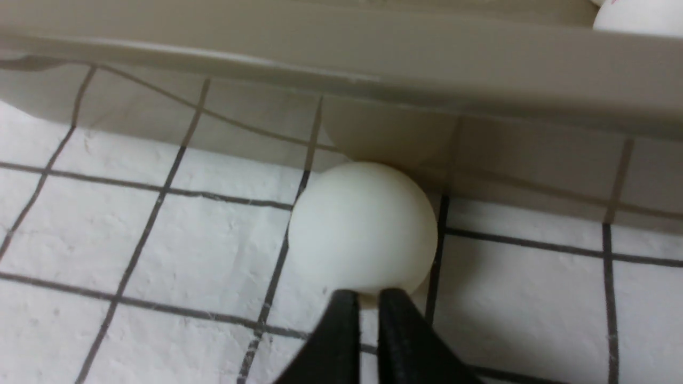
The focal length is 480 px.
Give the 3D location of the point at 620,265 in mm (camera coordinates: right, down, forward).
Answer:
(79, 19, 142)

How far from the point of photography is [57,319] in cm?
15.1

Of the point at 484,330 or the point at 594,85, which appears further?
the point at 484,330

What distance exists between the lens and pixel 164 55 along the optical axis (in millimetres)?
82

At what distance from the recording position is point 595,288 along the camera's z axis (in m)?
0.14

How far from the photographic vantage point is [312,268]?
125mm

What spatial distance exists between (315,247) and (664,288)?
0.327ft

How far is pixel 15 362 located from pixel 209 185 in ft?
0.26

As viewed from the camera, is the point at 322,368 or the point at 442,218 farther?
the point at 442,218

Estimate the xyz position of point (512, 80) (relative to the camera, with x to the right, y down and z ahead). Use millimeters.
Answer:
(24, -18, 72)

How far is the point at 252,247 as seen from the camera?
157 mm

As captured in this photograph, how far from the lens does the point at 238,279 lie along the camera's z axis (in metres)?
0.15

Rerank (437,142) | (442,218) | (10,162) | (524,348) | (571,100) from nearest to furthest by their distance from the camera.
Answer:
(571,100) → (437,142) → (524,348) → (442,218) → (10,162)

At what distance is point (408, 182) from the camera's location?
0.13 meters

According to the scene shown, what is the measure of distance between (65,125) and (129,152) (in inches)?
1.25

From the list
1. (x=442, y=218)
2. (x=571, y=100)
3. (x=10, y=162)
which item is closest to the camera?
(x=571, y=100)

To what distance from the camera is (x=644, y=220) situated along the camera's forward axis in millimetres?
133

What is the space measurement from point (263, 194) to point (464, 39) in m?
0.10

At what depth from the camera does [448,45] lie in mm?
76

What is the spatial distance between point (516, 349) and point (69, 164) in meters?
0.17

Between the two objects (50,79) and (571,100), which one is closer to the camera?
(571,100)

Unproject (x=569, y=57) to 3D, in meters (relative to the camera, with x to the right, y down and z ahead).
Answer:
(0.032, -0.021, 0.072)
